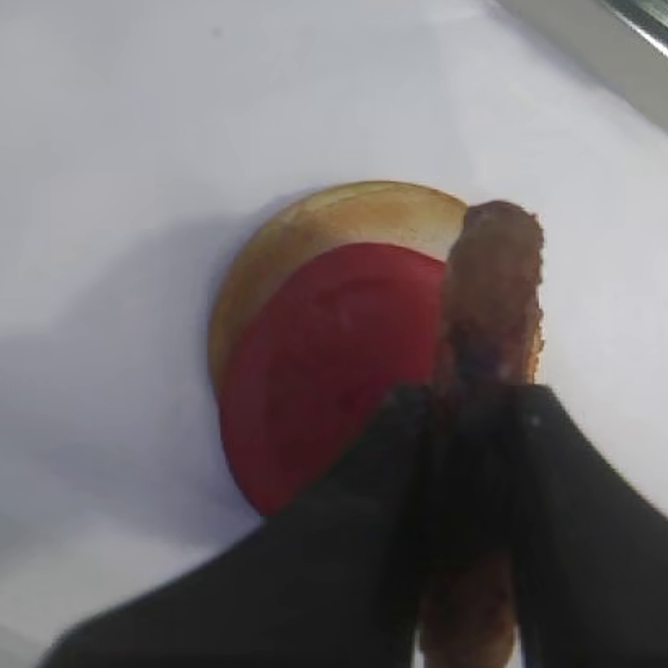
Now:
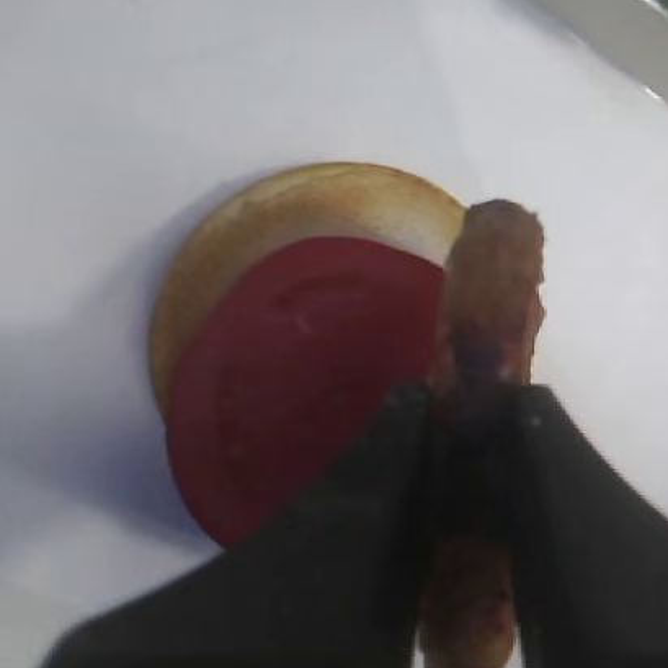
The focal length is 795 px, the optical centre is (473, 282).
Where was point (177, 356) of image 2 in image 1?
[232, 346]
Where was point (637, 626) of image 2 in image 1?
on the gripper
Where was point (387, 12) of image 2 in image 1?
[432, 56]
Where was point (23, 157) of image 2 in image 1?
[112, 167]
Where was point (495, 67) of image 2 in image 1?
[527, 107]
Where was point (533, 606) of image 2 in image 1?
on the gripper
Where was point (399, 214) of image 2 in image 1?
[434, 230]
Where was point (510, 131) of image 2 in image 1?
[538, 164]
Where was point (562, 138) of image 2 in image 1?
[586, 172]
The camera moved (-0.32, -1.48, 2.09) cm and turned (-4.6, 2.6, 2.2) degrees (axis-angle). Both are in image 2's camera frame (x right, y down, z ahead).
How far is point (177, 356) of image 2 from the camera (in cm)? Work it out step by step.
Same point in image 1: (232, 346)
Lens distortion: small
Without the rotation = (232, 346) rotated by (4.6, -2.6, -2.2) degrees = (194, 293)
Parallax in y = 293 - 356 = -63 px
Pixels from centre = 293 - 282 = 11 px
Depth = (focal length * move down - pixels from centre * move ahead) / parallax = (795 * (-1.48) - 11 * 2.09) / (-63) = (-1176.6 - 22.99) / (-63) = -1199.59 / (-63) = 19.0 cm
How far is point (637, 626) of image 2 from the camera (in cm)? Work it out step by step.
Same point in image 1: it moves with the camera, so can't triangulate
Estimated depth ~ 5.7 cm
